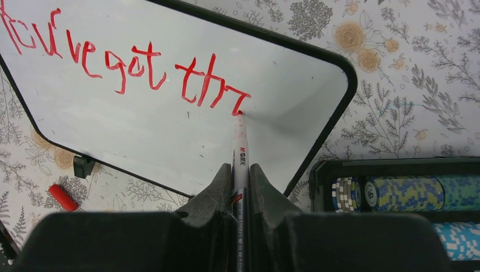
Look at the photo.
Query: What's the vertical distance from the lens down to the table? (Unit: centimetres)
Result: It's 32 centimetres up.
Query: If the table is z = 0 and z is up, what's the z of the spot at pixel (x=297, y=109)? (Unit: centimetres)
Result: Its height is 15 centimetres.
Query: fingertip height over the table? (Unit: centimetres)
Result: I'd estimate 17 centimetres.
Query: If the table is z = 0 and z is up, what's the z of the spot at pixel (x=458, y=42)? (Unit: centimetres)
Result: Its height is 0 centimetres.
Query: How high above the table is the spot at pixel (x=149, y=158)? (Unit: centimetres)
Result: It's 6 centimetres up.
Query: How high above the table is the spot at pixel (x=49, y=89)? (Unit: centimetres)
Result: Its height is 9 centimetres.
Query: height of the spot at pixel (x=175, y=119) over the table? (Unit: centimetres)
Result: Its height is 11 centimetres.
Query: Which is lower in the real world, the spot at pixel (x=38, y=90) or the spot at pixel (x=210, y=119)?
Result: The spot at pixel (x=38, y=90) is lower.
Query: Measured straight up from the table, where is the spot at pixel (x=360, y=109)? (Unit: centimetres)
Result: It's 0 centimetres up.
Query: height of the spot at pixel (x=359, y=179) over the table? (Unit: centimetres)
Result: It's 4 centimetres up.
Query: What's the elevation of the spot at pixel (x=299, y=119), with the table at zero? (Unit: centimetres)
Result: It's 15 centimetres up.
